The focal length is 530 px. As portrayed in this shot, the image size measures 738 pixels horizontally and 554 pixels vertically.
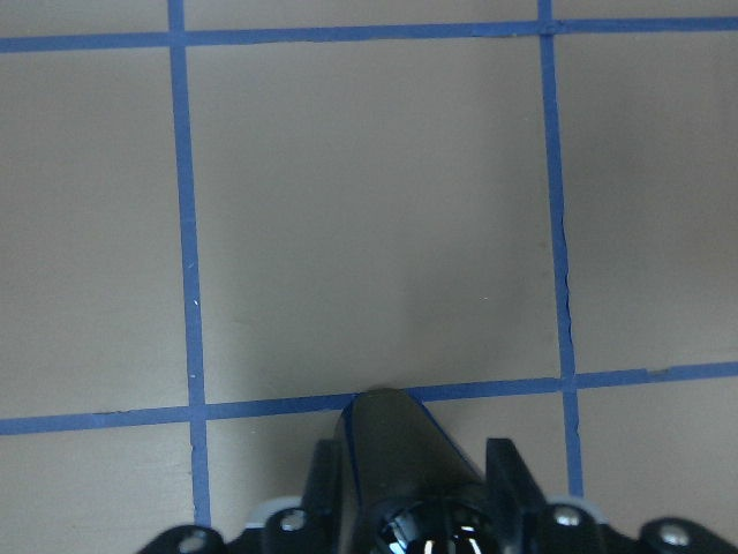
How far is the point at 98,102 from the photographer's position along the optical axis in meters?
0.339

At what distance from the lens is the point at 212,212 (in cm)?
34.2

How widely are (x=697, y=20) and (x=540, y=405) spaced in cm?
28.7

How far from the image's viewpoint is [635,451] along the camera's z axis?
13.97 inches

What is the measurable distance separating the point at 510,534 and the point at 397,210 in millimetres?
246

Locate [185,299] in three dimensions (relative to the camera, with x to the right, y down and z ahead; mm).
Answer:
(-120, 15, 339)

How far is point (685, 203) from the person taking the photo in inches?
14.29

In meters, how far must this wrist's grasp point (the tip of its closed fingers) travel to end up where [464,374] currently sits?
0.195

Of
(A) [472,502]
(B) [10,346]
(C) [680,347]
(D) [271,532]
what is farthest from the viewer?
(C) [680,347]

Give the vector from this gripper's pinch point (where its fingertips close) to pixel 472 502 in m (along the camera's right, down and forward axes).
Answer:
(0.021, 0.018, 0.018)

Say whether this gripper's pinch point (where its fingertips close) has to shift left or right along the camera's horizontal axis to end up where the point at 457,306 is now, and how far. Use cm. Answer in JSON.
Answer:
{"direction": "right", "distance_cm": 4.3}

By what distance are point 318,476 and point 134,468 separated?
25.1 centimetres

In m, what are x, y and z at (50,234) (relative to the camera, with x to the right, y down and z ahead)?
(-0.204, -0.026, 0.335)

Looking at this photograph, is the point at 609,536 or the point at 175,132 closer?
the point at 609,536

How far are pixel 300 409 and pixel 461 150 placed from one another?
0.199 meters

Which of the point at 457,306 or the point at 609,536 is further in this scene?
the point at 457,306

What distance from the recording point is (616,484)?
35.3 centimetres

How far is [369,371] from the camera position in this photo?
34.5cm

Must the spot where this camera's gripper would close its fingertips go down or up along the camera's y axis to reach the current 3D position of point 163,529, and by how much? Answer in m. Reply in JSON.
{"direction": "down", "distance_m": 0.100}

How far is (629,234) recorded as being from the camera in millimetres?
360

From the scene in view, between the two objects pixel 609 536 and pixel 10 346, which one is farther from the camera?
pixel 10 346

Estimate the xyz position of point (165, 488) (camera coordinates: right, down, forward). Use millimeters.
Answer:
(-131, 134, 334)

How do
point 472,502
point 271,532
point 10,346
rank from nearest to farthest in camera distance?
point 271,532
point 472,502
point 10,346

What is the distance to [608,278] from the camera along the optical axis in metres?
0.358

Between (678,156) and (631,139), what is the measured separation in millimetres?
35

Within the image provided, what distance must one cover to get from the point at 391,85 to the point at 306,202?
9.6 centimetres

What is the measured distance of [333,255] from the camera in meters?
0.346
